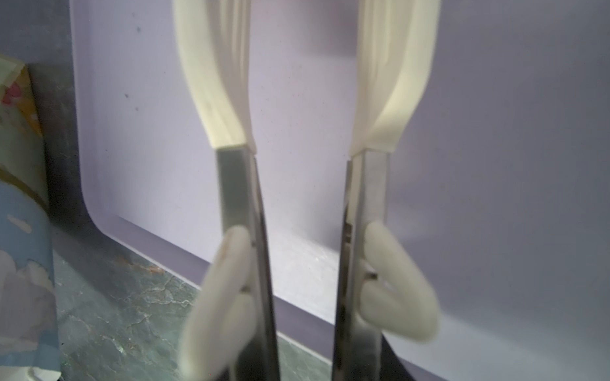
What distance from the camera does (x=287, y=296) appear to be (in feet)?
0.445

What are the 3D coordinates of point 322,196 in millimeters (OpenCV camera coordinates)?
(9, 3, 113)

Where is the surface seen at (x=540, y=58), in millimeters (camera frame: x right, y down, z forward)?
(80, -42, 72)

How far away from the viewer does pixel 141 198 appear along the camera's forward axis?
0.178 meters

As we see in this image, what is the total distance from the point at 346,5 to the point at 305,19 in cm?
1.9

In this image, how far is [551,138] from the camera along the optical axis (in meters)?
0.075

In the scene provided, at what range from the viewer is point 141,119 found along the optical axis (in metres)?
0.161

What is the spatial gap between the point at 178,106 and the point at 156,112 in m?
0.024

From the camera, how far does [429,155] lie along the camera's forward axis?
0.091m

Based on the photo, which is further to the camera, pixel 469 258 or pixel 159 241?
pixel 159 241

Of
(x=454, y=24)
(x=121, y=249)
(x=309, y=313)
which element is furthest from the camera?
(x=121, y=249)

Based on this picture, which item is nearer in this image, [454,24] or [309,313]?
[454,24]

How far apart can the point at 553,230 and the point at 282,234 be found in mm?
114

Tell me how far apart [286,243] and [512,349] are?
107 mm

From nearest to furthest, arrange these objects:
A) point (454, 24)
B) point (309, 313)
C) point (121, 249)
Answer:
point (454, 24), point (309, 313), point (121, 249)

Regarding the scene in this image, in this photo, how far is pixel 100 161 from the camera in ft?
0.632

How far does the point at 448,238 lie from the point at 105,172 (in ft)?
0.848

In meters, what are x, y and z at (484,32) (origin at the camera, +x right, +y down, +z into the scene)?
(0.065, -0.053, 0.077)

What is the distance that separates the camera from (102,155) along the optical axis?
191 mm

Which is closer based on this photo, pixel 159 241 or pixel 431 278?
pixel 431 278

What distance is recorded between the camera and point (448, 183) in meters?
0.090

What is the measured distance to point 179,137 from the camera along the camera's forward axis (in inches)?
5.81

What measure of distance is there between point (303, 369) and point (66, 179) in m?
0.290
